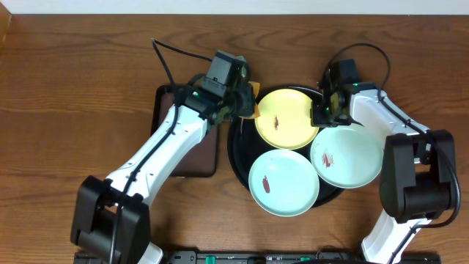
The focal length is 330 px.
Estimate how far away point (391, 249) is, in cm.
60.4
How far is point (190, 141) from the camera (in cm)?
53.2
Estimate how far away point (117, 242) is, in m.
0.433
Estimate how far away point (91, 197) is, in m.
0.425
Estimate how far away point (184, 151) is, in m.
0.527
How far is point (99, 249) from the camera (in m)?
0.451
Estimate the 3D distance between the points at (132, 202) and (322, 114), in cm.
56.9
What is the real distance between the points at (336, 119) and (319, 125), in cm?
5.3
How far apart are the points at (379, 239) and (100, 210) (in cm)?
48.7
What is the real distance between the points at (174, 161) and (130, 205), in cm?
10.4
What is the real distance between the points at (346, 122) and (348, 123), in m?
0.004
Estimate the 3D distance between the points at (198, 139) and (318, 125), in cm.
41.0
